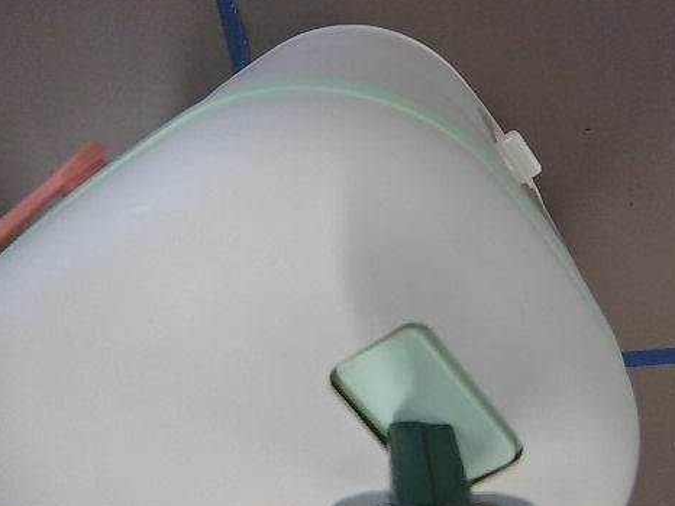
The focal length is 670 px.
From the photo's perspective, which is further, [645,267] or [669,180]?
[645,267]

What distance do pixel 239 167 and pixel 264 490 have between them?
0.253 feet

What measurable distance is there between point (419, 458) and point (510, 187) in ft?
0.214

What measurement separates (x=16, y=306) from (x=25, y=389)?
1.9 centimetres

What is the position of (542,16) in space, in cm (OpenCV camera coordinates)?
(8.7, -10.1, 27.6)

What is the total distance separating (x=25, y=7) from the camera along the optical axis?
0.999 ft

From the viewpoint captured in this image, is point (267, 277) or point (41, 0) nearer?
point (267, 277)

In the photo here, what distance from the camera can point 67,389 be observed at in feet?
0.514

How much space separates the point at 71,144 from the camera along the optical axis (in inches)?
13.12

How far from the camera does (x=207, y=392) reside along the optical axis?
0.152 meters

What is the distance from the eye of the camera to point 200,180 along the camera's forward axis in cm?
14.2

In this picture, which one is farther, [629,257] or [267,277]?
[629,257]

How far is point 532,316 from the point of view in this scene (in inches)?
5.72

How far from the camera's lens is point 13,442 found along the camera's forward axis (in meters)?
0.165

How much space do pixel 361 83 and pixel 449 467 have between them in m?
0.088

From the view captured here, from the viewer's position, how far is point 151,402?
0.507ft

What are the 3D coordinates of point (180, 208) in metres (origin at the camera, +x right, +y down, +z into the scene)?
(-0.033, -0.009, 0.142)

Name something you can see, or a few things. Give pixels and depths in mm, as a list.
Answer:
- green button (403, 382): 145 mm
